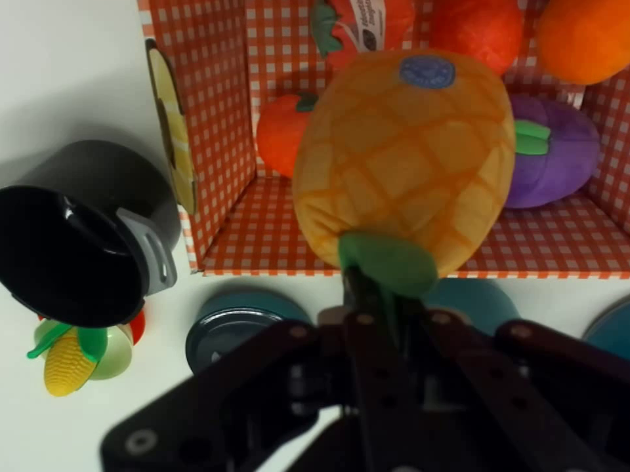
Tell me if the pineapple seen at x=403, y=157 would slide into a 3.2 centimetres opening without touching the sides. No.
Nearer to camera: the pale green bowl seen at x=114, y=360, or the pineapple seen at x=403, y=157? The pineapple.
